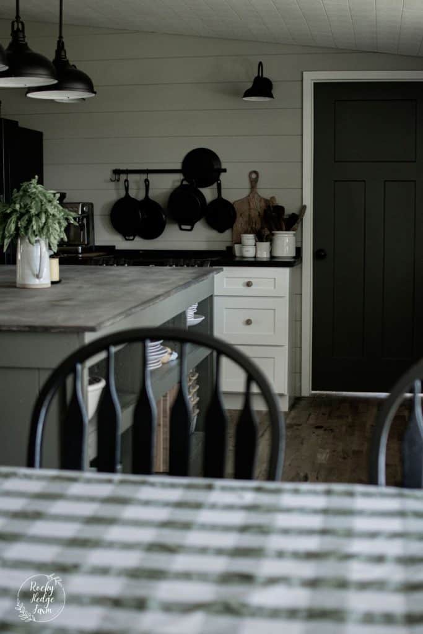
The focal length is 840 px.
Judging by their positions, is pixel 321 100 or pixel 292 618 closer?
pixel 292 618

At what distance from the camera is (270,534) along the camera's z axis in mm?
1062

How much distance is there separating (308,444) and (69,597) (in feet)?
11.6

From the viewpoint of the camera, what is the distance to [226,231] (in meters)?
5.46

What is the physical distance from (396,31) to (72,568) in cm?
412

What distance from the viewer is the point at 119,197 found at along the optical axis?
18.4 ft

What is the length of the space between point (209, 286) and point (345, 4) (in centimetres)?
152

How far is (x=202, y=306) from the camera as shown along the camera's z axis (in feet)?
13.5

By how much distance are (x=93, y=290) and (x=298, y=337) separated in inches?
99.2

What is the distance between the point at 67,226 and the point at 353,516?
184 inches

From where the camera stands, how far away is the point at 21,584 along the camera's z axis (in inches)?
36.6

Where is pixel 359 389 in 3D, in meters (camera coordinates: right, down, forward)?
(0.96, 0.47, 5.40)

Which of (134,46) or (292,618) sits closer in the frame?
(292,618)

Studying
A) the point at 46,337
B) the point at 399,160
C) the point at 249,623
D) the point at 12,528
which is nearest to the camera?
the point at 249,623

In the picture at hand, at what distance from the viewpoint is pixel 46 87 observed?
11.8 ft

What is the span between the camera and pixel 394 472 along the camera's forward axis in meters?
3.81

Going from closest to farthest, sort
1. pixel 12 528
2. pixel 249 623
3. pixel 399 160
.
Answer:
1. pixel 249 623
2. pixel 12 528
3. pixel 399 160

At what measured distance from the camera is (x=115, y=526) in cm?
108

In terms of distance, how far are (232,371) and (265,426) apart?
1.75 feet

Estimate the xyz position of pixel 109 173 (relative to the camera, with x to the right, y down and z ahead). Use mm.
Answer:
(-680, -960, 5594)

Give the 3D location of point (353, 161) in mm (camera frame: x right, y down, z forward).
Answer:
(897, -977, 5262)

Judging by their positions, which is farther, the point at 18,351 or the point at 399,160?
the point at 399,160

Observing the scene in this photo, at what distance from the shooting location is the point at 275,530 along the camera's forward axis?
1.07m
